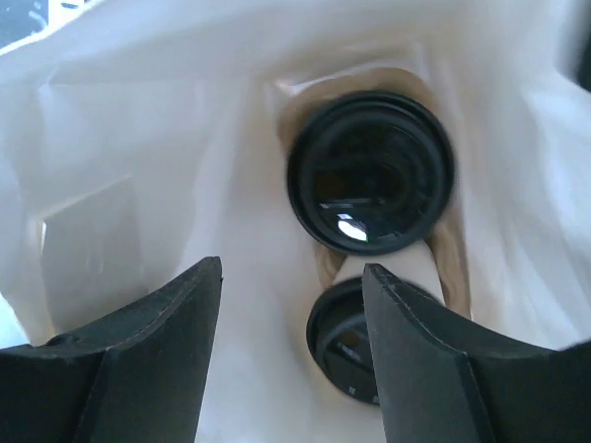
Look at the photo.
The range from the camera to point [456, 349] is 6.9 cm.
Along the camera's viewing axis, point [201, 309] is 11.8 cm out.
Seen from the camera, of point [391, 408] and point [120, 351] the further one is point [391, 408].
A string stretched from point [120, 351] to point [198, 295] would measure 5.0 cm.
